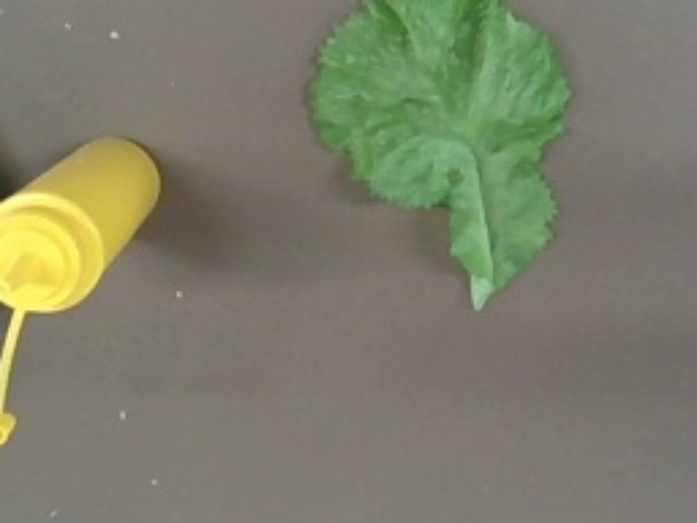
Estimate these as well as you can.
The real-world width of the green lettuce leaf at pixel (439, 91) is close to 14 centimetres.
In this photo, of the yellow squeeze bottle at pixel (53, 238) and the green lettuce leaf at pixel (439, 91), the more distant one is the green lettuce leaf.
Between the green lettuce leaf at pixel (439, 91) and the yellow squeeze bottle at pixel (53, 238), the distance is 21 centimetres.
